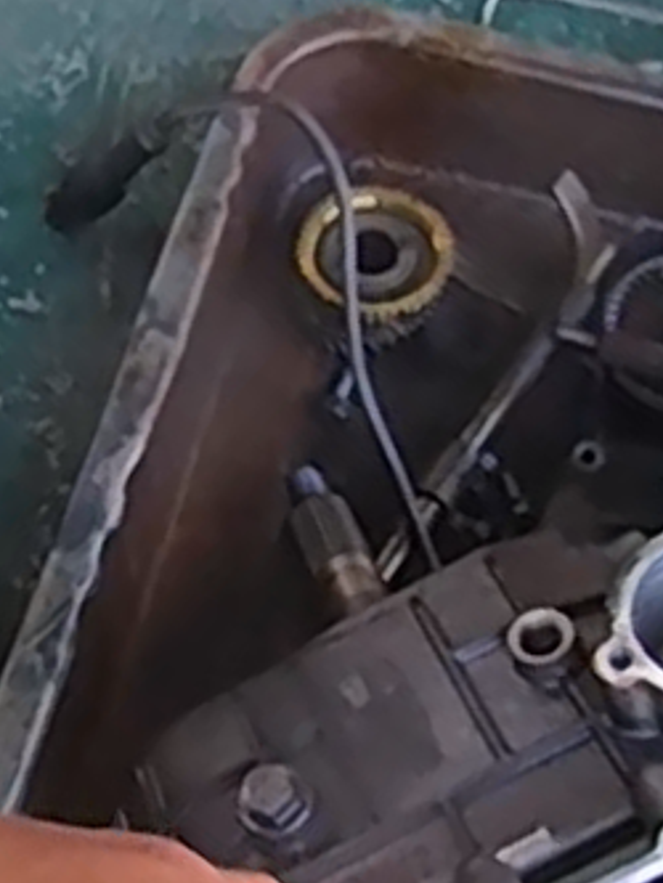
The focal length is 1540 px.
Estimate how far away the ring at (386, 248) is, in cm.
78.6
